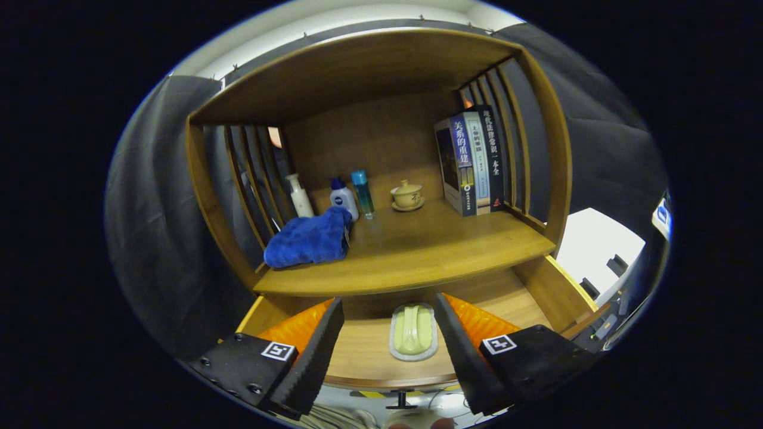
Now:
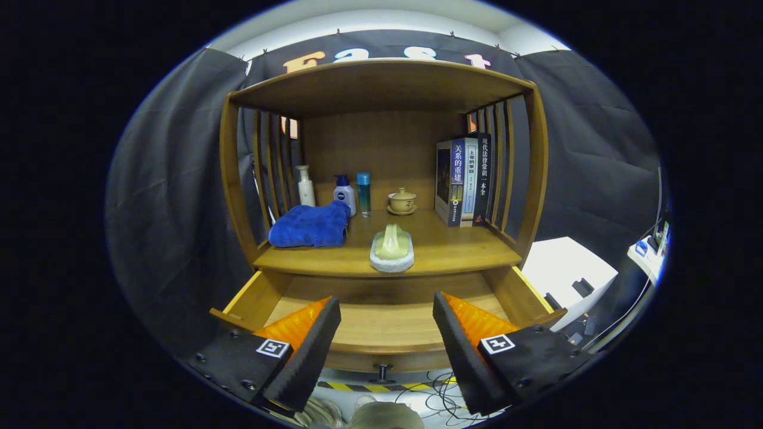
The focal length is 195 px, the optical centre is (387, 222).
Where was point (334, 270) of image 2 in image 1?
[338, 289]
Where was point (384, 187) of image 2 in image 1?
[384, 183]
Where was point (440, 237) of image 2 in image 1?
[456, 231]
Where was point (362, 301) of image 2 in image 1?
[380, 315]
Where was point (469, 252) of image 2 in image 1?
[494, 247]
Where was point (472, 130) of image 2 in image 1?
[469, 105]
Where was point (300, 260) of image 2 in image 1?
[301, 279]
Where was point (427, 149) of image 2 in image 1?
[424, 134]
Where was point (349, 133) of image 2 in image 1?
[334, 131]
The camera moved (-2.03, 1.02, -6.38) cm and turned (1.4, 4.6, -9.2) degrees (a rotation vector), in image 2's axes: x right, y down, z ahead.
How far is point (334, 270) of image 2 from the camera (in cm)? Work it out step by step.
In image 1: (338, 289)
Lens distortion: too large to triangulate
Depth ≈ 32.3 cm
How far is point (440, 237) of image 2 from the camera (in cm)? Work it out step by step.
In image 1: (456, 231)
Lens distortion: small
Without the rotation = (456, 231) rotated by (-1.4, -4.6, 9.2) degrees = (436, 245)
Shift in y = 245 − 237 = 8 px, too small to triangulate
Depth ≈ 43.2 cm
